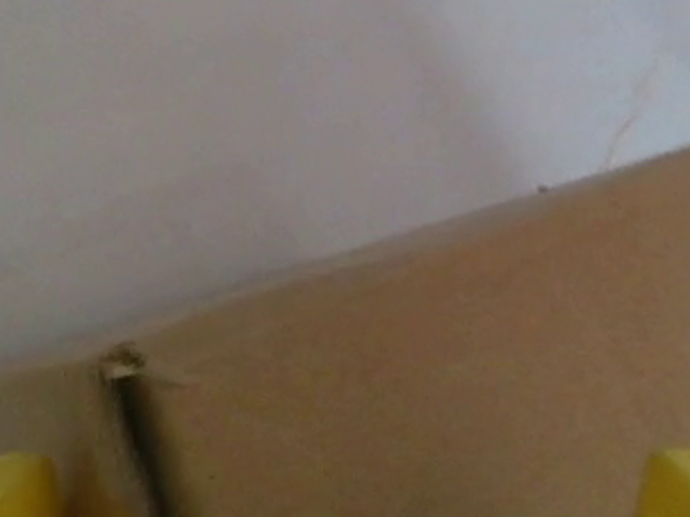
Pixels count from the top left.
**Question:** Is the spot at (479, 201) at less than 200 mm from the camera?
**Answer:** No

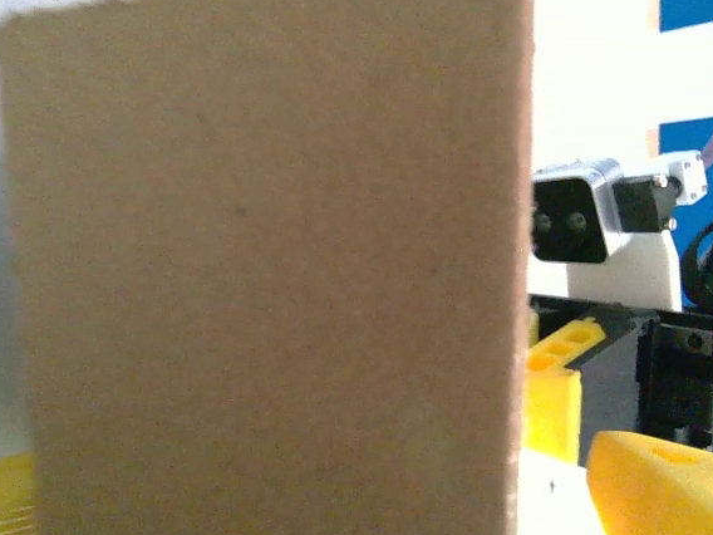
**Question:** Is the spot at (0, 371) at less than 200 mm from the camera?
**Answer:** Yes

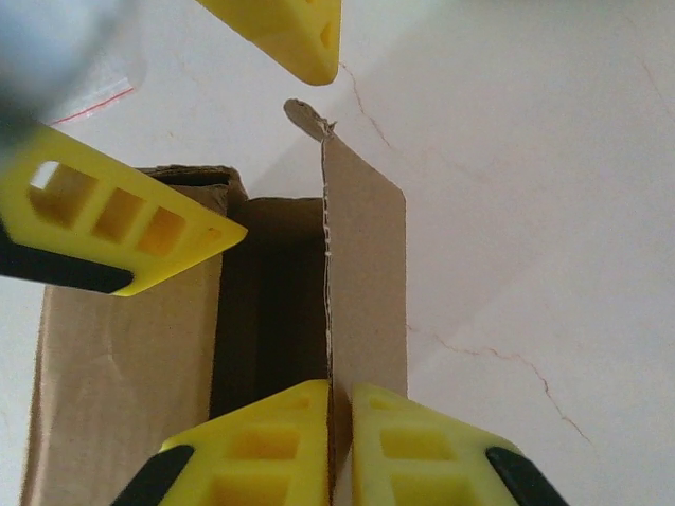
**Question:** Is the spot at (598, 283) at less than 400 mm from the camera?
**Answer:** Yes

